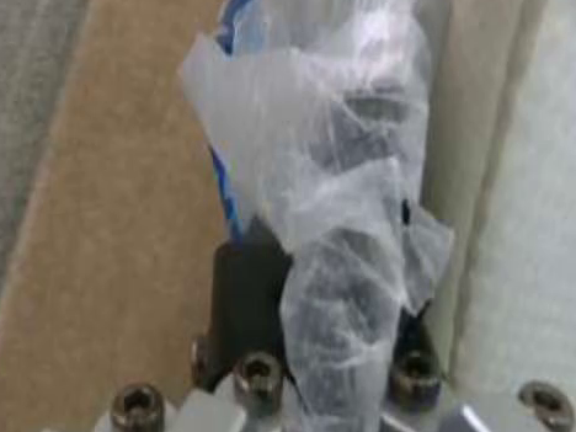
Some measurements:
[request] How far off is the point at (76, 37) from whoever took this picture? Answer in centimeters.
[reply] 54
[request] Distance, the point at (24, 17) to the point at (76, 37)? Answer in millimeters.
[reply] 51
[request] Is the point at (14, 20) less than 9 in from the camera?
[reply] no
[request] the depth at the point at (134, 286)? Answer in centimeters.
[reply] 46
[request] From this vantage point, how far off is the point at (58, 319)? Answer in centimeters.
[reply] 44
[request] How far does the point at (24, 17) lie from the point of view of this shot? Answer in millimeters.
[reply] 540
